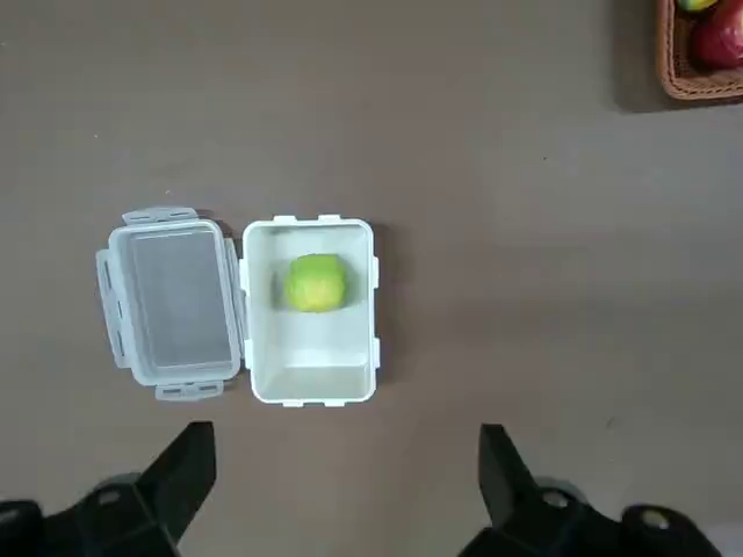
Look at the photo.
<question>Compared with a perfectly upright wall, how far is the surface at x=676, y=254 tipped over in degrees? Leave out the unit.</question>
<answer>90</answer>
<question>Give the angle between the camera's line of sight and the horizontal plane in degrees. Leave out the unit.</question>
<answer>82</answer>
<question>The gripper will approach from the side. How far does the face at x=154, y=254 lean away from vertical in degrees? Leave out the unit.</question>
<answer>89</answer>
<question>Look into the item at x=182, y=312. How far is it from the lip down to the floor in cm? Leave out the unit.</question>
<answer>10</answer>
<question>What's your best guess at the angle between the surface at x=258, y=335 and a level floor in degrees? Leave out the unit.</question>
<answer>82</answer>
